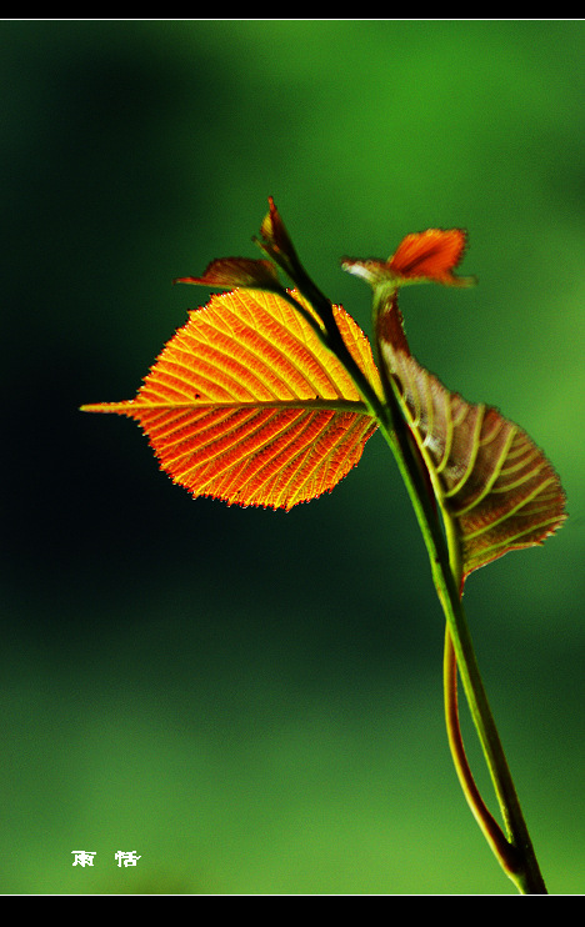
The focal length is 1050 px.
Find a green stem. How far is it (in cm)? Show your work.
Pixel: (456, 617)
Opposite edges: (306, 277), (531, 892)
Apparent size = sqrt((531 - 306)^2 + (892 - 277)^2) = 655 px
True size ≈ 11.0 cm
Distance from the camera = focal length * true size / apparent size = 1050 * 11.0 / 655 = 17.6 cm
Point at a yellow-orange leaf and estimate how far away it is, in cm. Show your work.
Pixel: (253, 402)
Opposite edges: (83, 407), (365, 407)
Apparent size = 365 - 83 = 282 px
True size ≈ 5.7 cm
Distance from the camera = focal length * true size / apparent size = 1050 * 5.7 / 282 = 21.2 cm
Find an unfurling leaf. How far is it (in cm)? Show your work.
Pixel: (460, 429)
Opposite edges: (393, 256), (515, 549)
Apparent size = sqrt((515 - 393)^2 + (549 - 256)^2) = 317 px
True size ≈ 5.5 cm
Distance from the camera = focal length * true size / apparent size = 1050 * 5.5 / 317 = 18.2 cm
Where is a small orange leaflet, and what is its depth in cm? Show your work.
Pixel: (430, 255)
Opposite edges: (389, 265), (465, 245)
Apparent size = sqrt((465 - 389)^2 + (265 - 245)^2) = 79 px
True size ≈ 1.3 cm
Distance from the camera = focal length * true size / apparent size = 1050 * 1.3 / 79 = 17.3 cm
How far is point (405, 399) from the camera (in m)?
0.18
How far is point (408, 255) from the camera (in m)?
0.18
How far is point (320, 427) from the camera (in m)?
0.21
